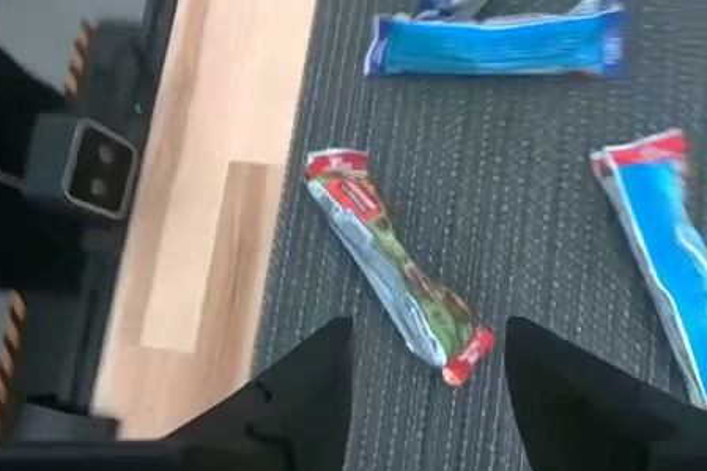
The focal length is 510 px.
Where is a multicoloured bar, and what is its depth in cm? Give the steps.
Pixel: (396, 284)
Edges: (318, 151), (470, 370)
Apparent size = sqrt((470 - 318)**2 + (370 - 151)**2) = 267 px
Actual size ~ 13.5 cm
Distance = focal length * actual size / apparent size = 510 * 13.5 / 267 = 25.8 cm
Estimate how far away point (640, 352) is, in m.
0.254
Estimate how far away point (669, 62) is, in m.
0.278
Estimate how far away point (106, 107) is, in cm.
28.6
